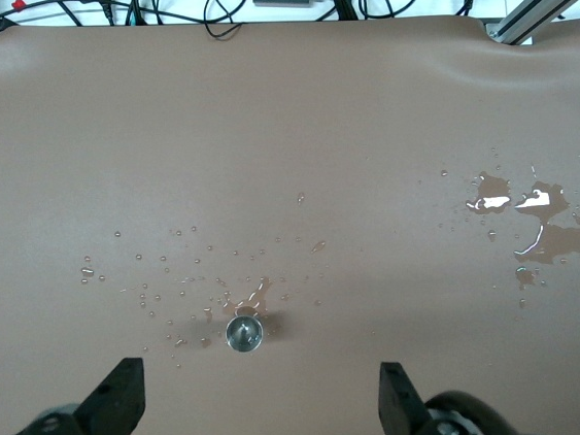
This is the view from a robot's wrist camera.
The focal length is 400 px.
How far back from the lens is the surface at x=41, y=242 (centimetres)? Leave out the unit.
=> 60.6
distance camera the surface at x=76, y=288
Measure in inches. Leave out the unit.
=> 23.9
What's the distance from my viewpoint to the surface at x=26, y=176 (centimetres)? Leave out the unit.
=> 61.2
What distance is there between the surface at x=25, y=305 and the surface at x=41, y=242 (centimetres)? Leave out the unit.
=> 9.8
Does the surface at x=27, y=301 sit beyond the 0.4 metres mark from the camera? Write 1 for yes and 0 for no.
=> 1
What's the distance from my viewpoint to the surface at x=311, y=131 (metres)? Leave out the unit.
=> 0.656
